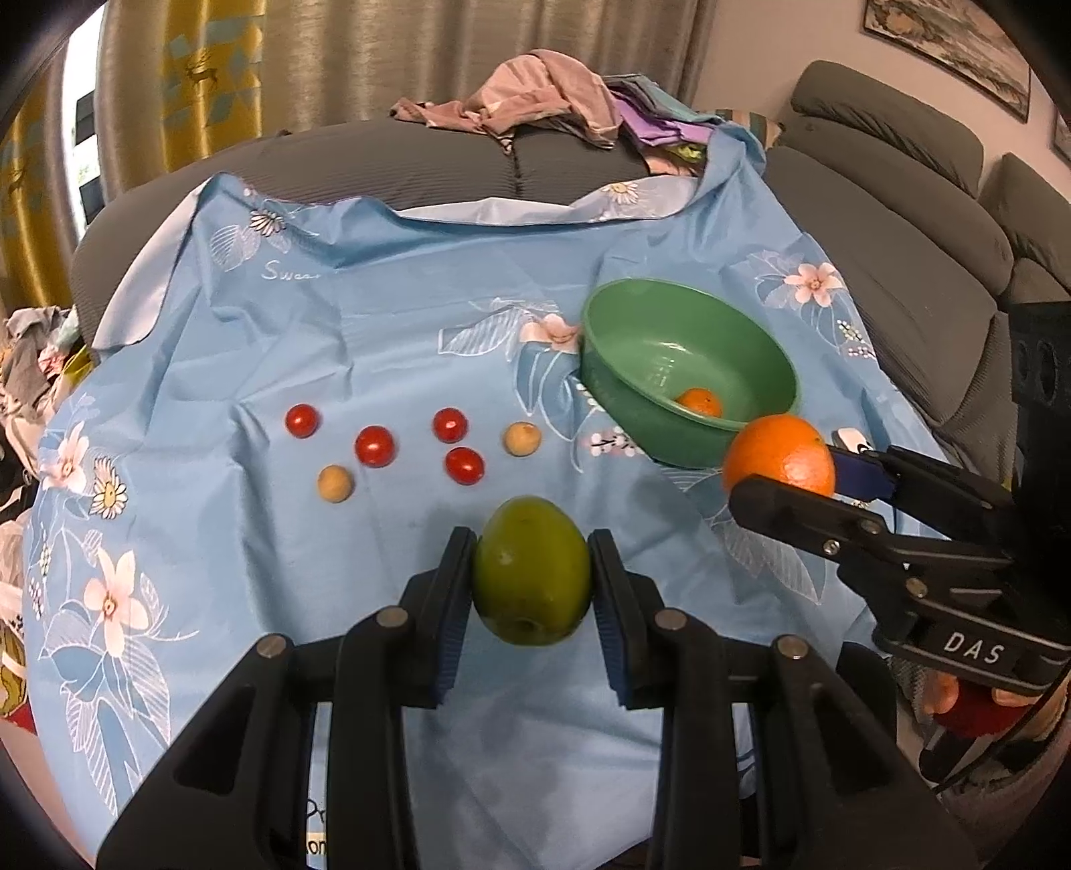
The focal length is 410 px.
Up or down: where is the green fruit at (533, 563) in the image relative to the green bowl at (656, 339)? Down
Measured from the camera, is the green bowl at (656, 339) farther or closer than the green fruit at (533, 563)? Farther
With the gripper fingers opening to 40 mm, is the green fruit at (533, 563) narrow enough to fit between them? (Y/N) Y
